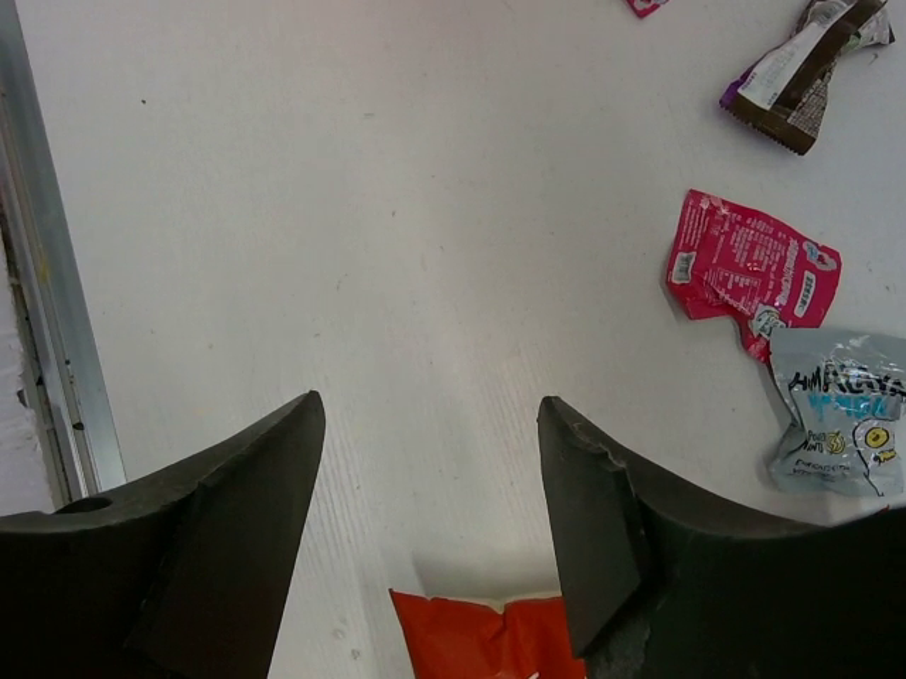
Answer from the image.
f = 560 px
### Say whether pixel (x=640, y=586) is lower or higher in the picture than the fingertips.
Lower.

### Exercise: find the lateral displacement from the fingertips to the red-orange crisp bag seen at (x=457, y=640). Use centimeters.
0.9 cm to the right.

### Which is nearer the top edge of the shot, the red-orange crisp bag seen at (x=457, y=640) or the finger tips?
The finger tips.

